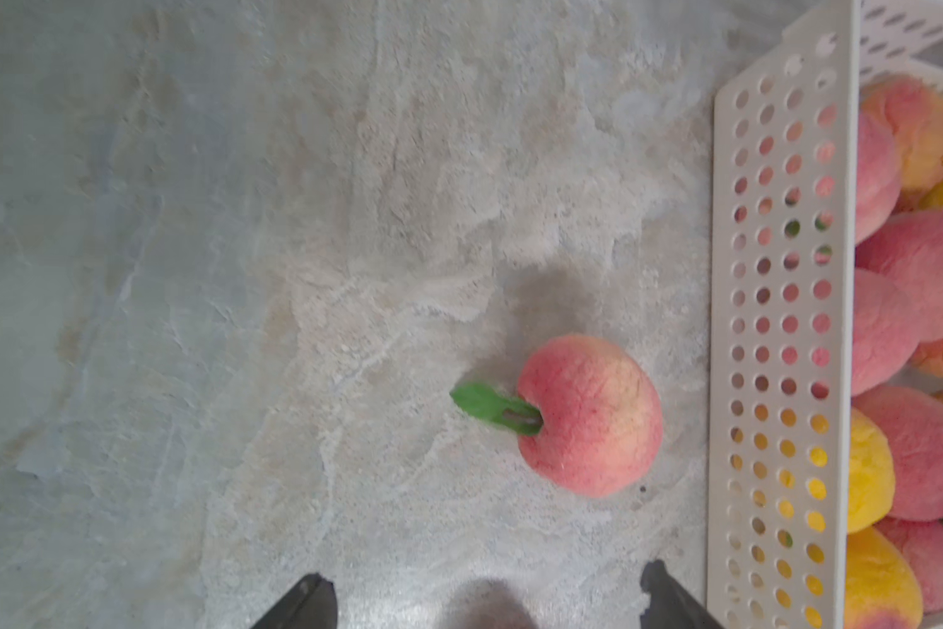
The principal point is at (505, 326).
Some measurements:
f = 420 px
[request] To reach the wrinkled pink peach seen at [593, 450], what x, y, z offset in cm should be added to the fingertip position? Axes are the camera's: x right, y up, z backward.
[reply] (3.9, 1.2, -7.1)
